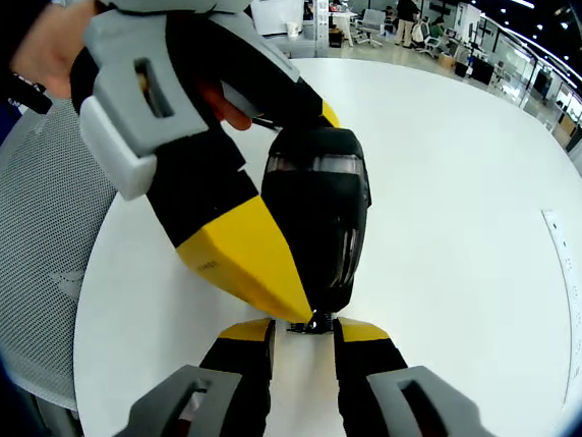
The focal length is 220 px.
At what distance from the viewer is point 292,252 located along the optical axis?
0.280ft

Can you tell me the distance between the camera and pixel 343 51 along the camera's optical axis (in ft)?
8.656

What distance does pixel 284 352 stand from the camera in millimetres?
113

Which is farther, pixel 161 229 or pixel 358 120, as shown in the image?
pixel 358 120

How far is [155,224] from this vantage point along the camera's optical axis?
176 millimetres

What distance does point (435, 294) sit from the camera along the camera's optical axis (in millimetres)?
120

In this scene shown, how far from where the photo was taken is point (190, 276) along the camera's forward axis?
0.146 meters

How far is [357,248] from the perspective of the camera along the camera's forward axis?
0.084m

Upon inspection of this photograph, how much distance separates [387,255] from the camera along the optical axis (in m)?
0.141

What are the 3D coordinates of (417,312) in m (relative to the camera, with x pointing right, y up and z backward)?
(0.084, -0.062, -0.116)

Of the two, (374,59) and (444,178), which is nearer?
(444,178)

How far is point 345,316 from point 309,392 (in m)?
0.054

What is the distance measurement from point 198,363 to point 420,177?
0.238 metres

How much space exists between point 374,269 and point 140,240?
0.201 meters

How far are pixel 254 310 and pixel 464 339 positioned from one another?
151mm

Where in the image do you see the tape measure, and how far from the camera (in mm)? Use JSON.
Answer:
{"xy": [322, 213], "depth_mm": 79}

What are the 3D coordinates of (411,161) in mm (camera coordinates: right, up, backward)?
(122, 58, -190)
